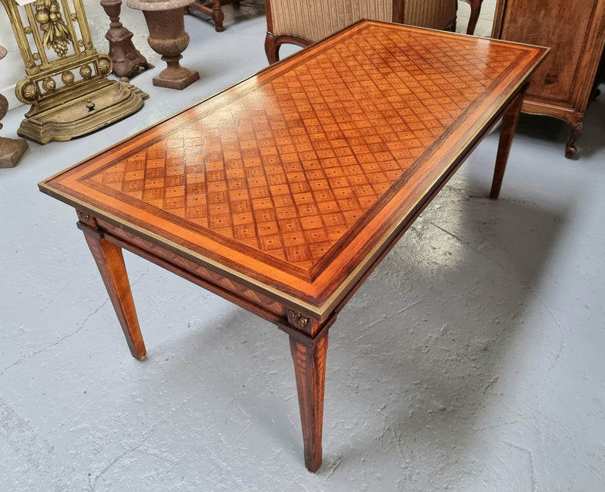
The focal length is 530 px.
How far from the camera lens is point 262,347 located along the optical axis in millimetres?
1776

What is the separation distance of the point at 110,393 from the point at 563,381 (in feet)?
4.57

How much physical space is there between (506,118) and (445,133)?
2.42 feet

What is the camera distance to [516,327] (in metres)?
1.81

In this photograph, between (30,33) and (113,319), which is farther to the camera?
(30,33)

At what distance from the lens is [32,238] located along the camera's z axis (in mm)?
2271

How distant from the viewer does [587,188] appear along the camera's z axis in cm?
245

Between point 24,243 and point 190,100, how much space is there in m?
1.51

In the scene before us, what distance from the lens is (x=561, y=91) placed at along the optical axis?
2.55 meters

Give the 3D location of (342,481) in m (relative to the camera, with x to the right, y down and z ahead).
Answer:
(0.10, 0.62, 1.40)

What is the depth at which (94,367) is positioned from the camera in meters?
1.73

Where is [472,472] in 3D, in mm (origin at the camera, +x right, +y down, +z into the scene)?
(450, 600, 1406)

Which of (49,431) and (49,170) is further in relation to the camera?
(49,170)

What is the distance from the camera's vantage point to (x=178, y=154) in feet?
4.83

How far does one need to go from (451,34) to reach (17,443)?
2122mm

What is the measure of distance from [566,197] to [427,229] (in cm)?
70

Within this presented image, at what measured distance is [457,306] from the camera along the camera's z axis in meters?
1.89

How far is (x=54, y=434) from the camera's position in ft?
5.03

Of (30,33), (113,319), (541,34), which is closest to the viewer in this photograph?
(113,319)

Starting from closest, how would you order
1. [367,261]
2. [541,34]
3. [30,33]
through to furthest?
[367,261], [541,34], [30,33]

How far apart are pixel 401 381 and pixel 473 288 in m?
0.53

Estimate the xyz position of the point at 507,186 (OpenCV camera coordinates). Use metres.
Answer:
(0.96, -0.28, 2.48)

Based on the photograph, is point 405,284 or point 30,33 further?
point 30,33
